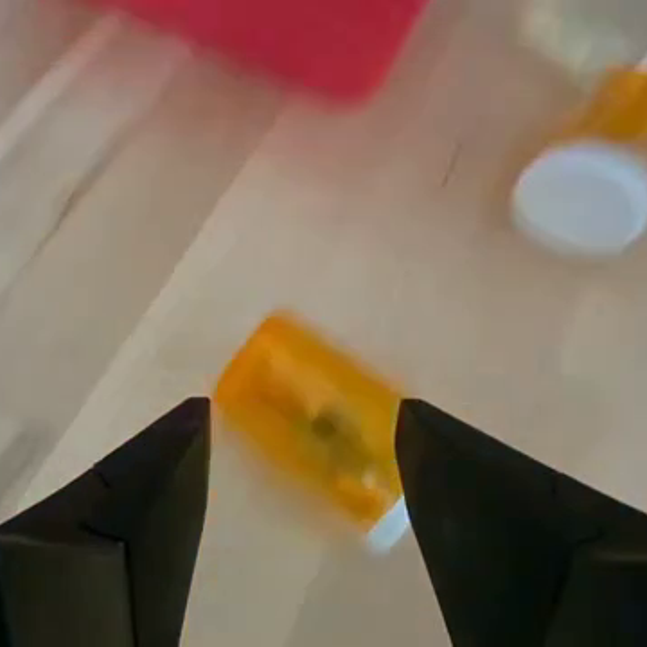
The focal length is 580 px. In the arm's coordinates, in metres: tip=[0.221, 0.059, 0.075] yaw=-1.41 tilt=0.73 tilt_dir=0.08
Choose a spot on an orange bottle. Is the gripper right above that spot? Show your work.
Orange bottle: at (308, 403)
Spot straight below the gripper: (262, 487)
Offset right in the picture ≈ 0.013 m
Offset up in the picture ≈ 0.023 m
Picture right, in the arm's axes = (cos(yaw), sin(yaw)) = (cos(-1.41), sin(-1.41)) = (0.160, -0.987)
Picture up, in the arm's axes = (-sin(yaw), cos(yaw)) = (0.987, 0.160)
Move = offset right × picture right + offset up × picture up = 0.013 × (0.160, -0.987) + 0.023 × (0.987, 0.160) = (0.025, -0.009) m
Target = tip + move = (0.221, 0.059) + (0.025, -0.009) = (0.246, 0.050) m
Distance to move = √(0.025² + (-0.009)²) = 0.027 m
Lined up (within 0.02 m)? 0.027 ≥ 0.02, so no
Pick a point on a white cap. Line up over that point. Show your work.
White cap: at (588, 186)
Spot straight below the gripper: (262, 487)
Offset right in the picture ≈ 0.117 m
Offset up in the picture ≈ 0.104 m
Picture right, in the arm's axes = (cos(yaw), sin(yaw)) = (cos(-1.41), sin(-1.41)) = (0.160, -0.987)
Picture up, in the arm's axes = (-sin(yaw), cos(yaw)) = (0.987, 0.160)
Move = offset right × picture right + offset up × picture up = 0.117 × (0.160, -0.987) + 0.104 × (0.987, 0.160) = (0.121, -0.099) m
Target = tip + move = (0.221, 0.059) + (0.121, -0.099) = (0.342, -0.040) m
Distance to move = √(0.121² + (-0.099)²) = 0.156 m
Lined up already (within 0.02 m)? 0.156 ≥ 0.02, so no
